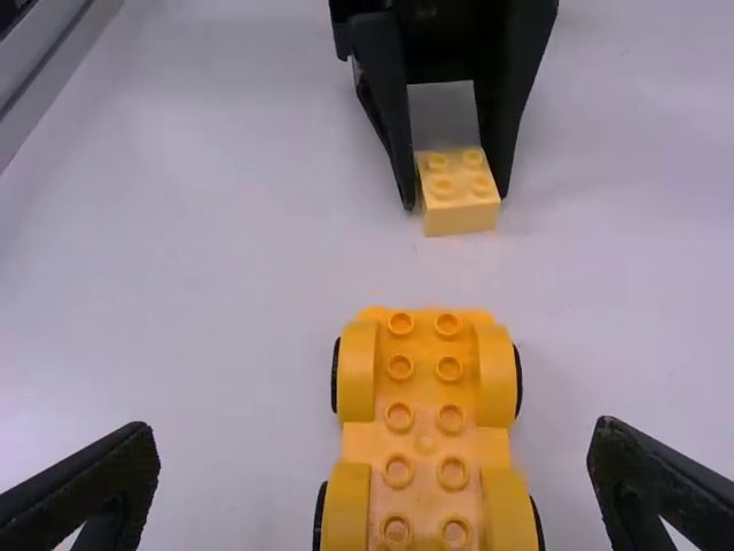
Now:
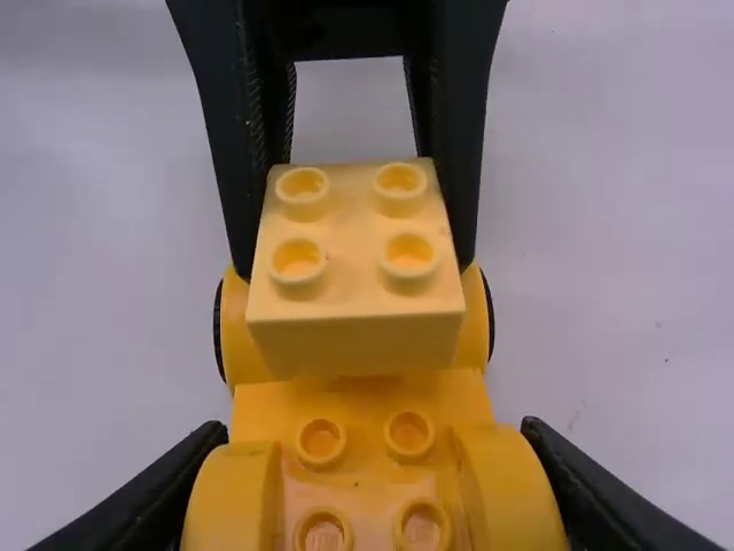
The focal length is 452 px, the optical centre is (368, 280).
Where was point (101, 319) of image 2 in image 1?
[250, 349]
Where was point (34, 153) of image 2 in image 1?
[175, 191]
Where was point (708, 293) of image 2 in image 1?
[718, 356]
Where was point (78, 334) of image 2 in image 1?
[236, 360]
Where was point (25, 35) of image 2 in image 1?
[145, 57]
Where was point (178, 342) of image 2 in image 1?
[306, 372]
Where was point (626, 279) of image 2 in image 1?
[651, 339]
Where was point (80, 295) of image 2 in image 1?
[232, 328]
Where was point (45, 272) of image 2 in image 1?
[204, 306]
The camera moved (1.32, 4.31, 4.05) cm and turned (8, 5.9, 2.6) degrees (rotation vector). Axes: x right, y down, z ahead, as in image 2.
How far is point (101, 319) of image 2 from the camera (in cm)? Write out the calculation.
In image 1: (250, 349)
Lens distortion: small
Without the rotation = (250, 349) rotated by (-8, -5.9, -2.6) degrees = (199, 426)
Parallax in y = 426 − 319 = 107 px
Pixels from centre = 426 − 280 = 146 px
Depth = (focal length × move down − pixels from centre × move ahead) ÷ parallax = (452 × 4.31 − 146 × 4.05) ÷ 107 = (1948.12 − 591.3) ÷ 107 = 1356.82 ÷ 107 = 12.7 cm
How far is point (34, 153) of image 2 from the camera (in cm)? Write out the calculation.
In image 1: (175, 191)
Lens distortion: small
Without the rotation = (175, 191) rotated by (-8, -5.9, -2.6) degrees = (118, 263)
Parallax in y = 263 − 153 = 110 px
Pixels from centre = 263 − 280 = -17 px
Depth = (focal length × move down − pixels from centre × move ahead) ÷ parallax = (452 × 4.31 − (-17) × 4.05) ÷ 110 = (1948.12 − (-68.85)) ÷ 110 = 2016.97 ÷ 110 = 18.3 cm
